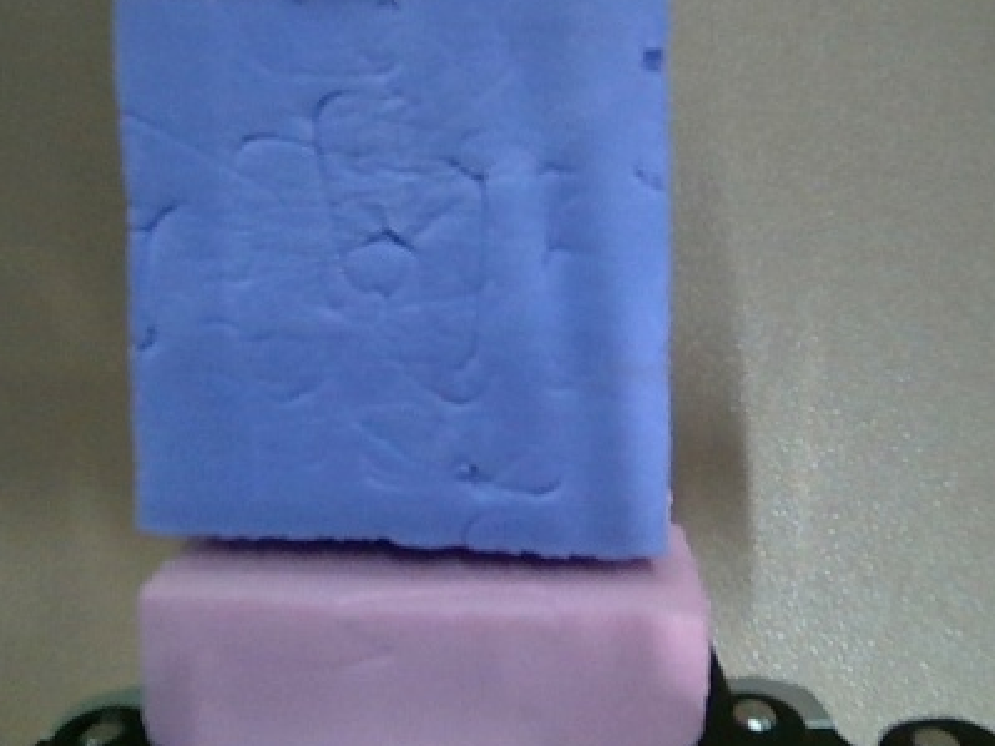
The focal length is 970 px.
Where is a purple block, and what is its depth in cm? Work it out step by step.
Location: (400, 188)
Opposite edges: (130, 269), (667, 269)
Size in pixels = 667 - 130 = 537 px
Real size ~ 5.7 cm
Distance from the camera = focal length * real size / size in pixels = 970 * 5.7 / 537 = 10.3 cm
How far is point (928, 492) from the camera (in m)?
0.162
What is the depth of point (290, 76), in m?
0.101
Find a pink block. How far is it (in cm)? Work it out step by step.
Location: (360, 704)
Opposite edges: (146, 713), (704, 692)
Size in pixels = sqrt((704 - 146)**2 + (713 - 692)**2) = 558 px
Real size ~ 6.1 cm
Distance from the camera = focal length * real size / size in pixels = 970 * 6.1 / 558 = 10.6 cm
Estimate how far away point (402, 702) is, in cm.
10.5
